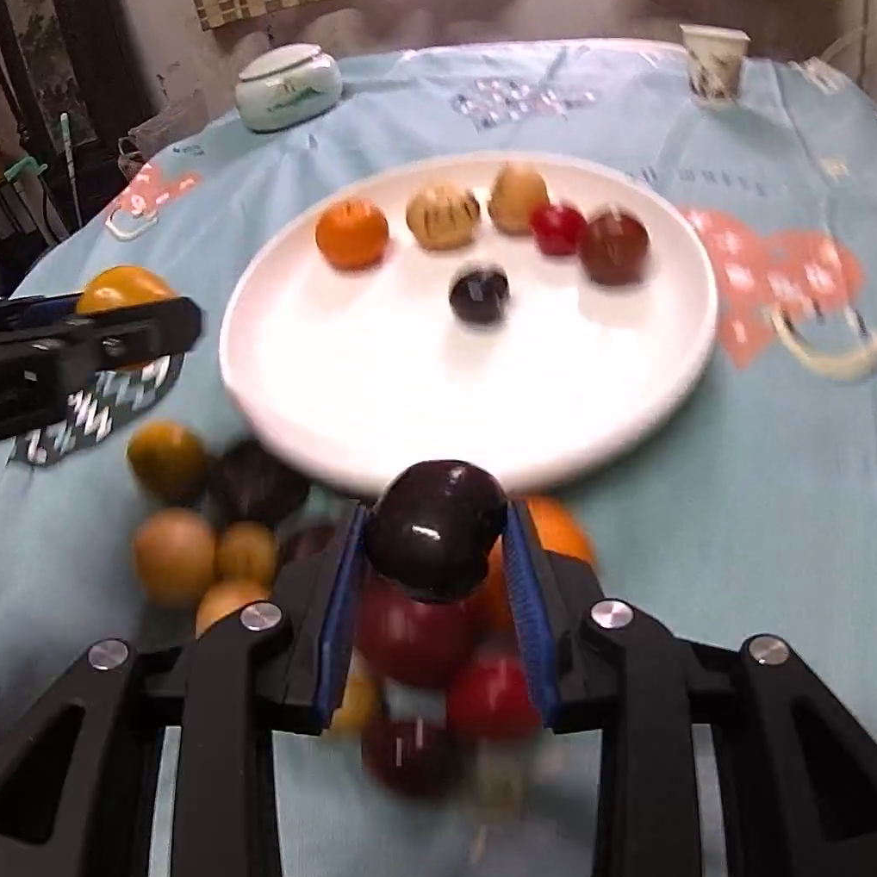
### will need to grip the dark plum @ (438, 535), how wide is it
The dark plum @ (438, 535) is roughly 2.8 cm across.

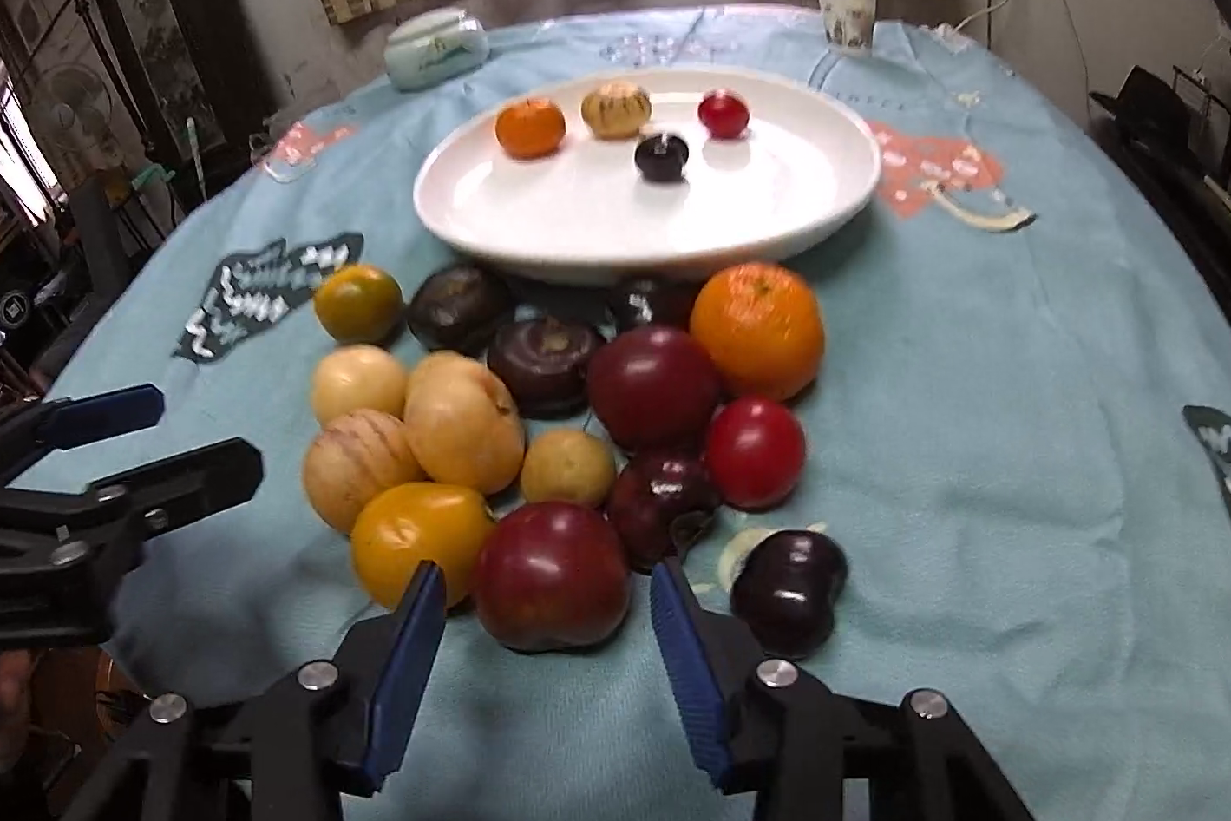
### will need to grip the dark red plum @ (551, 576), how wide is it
The dark red plum @ (551, 576) is roughly 3.8 cm across.

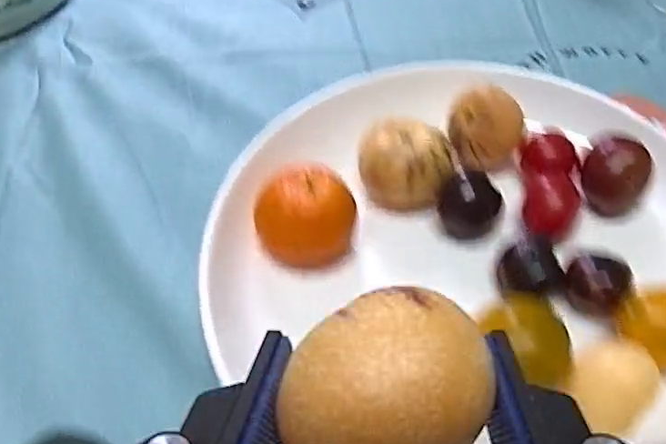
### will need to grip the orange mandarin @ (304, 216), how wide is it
The orange mandarin @ (304, 216) is roughly 4.5 cm across.

